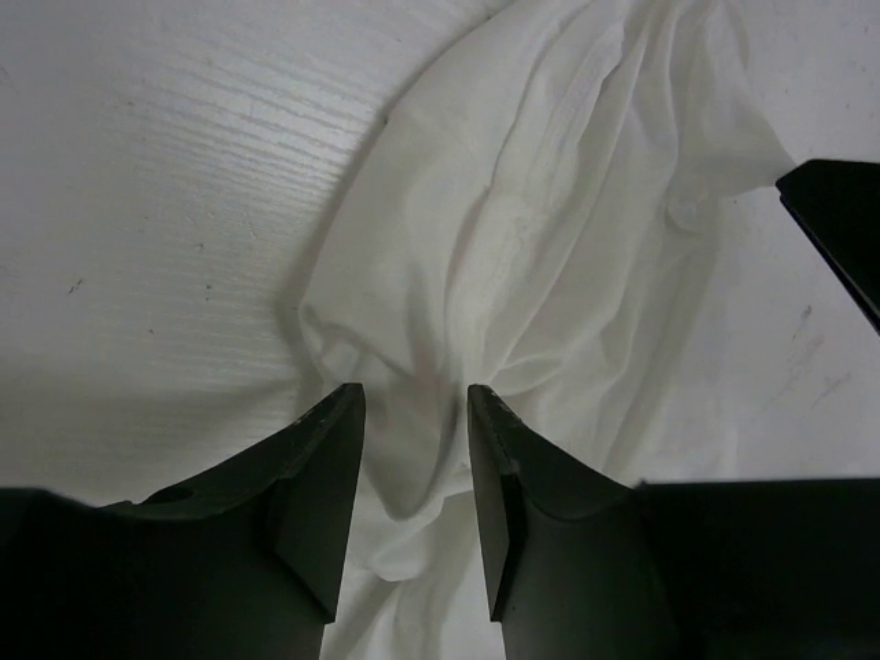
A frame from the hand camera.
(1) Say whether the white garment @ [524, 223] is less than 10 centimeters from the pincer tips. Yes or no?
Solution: Yes.
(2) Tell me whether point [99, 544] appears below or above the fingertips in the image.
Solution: Below.
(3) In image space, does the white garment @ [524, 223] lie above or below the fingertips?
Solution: Above.
